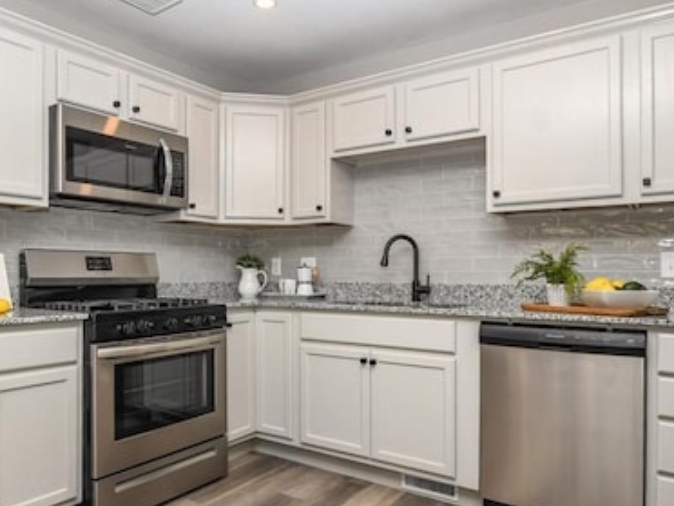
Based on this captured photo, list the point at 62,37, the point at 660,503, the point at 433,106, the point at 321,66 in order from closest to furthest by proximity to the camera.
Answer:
1. the point at 660,503
2. the point at 62,37
3. the point at 433,106
4. the point at 321,66

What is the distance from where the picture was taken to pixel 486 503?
8.35 feet

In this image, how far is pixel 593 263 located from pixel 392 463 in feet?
4.61

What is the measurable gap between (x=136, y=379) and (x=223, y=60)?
7.18ft

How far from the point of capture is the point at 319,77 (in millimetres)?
3946

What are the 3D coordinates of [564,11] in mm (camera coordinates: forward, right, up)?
(3046, 1177, 1254)

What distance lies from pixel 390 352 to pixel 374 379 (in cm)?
17

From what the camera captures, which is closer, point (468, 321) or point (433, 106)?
point (468, 321)

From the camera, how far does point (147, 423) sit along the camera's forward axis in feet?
8.30

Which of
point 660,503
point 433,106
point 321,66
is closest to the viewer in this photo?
point 660,503

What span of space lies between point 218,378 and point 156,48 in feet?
6.67

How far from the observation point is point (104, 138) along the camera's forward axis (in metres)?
2.76

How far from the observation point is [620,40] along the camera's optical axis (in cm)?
260

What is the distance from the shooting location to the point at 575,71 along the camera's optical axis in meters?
2.70

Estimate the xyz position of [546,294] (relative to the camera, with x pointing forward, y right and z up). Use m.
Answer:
(2.96, 1.06, -0.22)

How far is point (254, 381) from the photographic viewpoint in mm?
3249

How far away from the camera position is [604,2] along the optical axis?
116 inches

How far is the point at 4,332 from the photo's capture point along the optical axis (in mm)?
2051

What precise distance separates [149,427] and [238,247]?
173 centimetres

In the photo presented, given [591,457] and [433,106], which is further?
[433,106]

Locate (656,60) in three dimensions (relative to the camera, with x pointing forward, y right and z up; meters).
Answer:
(2.52, 1.36, 0.82)

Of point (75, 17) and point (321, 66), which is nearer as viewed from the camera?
point (75, 17)

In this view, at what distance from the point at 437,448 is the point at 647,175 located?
1532mm
